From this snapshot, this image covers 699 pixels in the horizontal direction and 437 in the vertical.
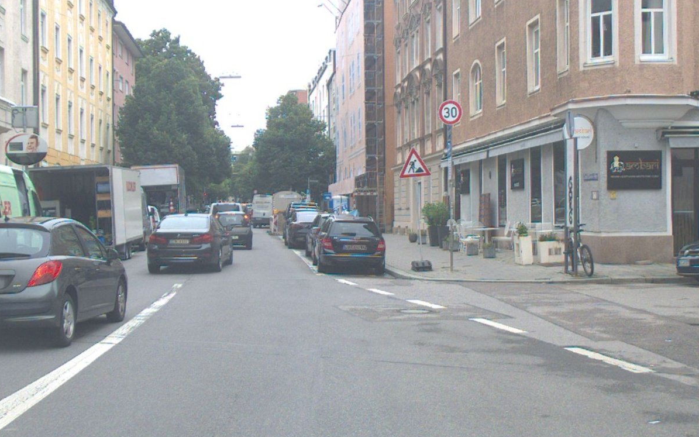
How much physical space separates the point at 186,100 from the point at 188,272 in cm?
4696

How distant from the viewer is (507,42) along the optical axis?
1245 inches

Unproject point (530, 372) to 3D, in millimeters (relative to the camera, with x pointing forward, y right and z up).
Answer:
(9339, 1774, -1441)

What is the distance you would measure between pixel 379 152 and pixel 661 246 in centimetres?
3991

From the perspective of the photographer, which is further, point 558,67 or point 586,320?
point 558,67

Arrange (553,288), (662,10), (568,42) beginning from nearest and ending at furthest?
(553,288) < (662,10) < (568,42)

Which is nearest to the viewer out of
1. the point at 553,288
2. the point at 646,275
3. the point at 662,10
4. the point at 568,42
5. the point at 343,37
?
the point at 553,288

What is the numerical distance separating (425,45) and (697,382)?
127 ft

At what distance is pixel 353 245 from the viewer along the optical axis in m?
24.0

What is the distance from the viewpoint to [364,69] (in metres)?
59.9

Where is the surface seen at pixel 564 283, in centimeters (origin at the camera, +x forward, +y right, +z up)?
(1996, 452, -129)

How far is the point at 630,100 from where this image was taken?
22.9 meters

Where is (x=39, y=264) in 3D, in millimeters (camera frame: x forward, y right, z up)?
(10495, -3473, -487)

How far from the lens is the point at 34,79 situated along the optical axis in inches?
1850

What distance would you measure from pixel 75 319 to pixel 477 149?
26415 mm

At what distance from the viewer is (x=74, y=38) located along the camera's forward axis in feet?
190

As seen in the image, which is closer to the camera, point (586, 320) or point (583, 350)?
point (583, 350)

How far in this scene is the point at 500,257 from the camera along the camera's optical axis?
26768mm

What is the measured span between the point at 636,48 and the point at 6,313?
1728 cm

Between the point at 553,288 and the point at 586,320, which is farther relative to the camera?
the point at 553,288

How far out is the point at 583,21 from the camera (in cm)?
2368

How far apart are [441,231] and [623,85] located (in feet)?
42.1

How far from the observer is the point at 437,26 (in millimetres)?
43333
